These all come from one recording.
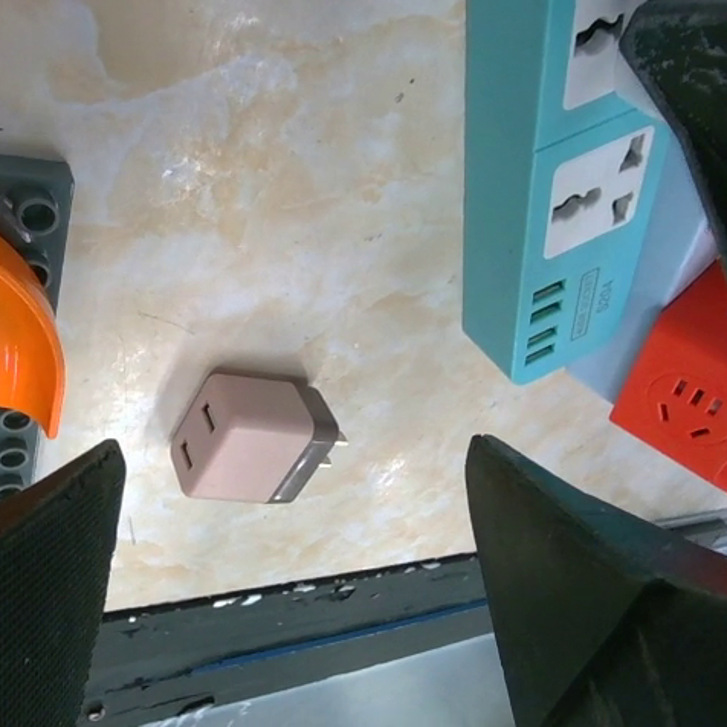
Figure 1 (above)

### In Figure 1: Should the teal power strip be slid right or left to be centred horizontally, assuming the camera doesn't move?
left

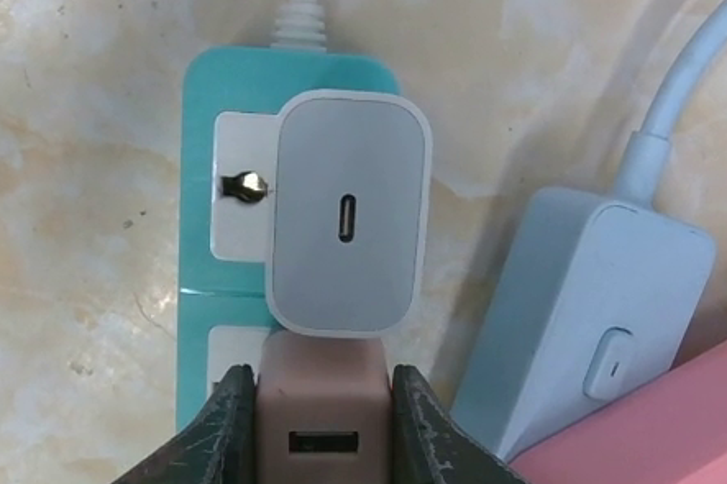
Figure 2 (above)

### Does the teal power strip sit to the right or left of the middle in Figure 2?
left

